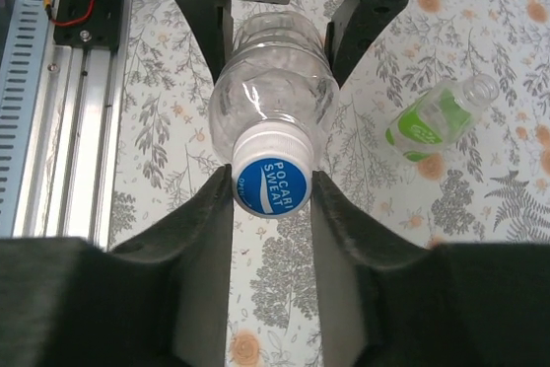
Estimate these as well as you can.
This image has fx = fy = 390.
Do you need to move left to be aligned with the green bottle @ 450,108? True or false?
false
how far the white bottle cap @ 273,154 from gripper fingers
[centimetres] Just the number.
2.2
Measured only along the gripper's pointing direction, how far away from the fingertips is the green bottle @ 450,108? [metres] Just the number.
0.179
